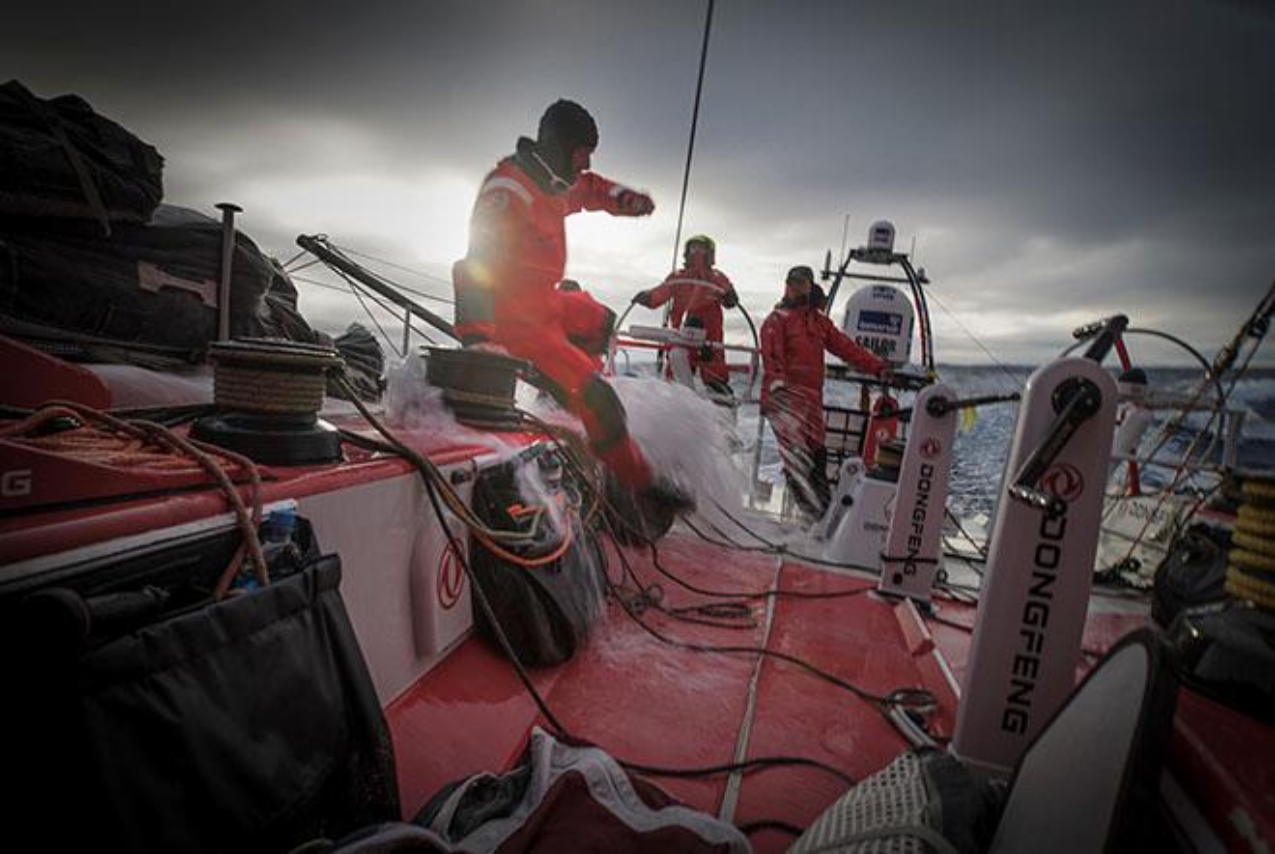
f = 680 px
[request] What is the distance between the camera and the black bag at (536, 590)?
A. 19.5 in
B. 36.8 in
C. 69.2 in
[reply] C.
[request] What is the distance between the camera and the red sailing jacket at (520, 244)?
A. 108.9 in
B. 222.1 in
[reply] A.
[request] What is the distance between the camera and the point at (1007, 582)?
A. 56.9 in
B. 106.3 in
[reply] A.
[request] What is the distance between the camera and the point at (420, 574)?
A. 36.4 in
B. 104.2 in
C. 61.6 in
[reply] C.
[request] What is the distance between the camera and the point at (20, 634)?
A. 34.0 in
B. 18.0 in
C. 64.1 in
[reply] A.
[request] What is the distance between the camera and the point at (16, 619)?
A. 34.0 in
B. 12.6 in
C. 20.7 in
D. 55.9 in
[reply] A.
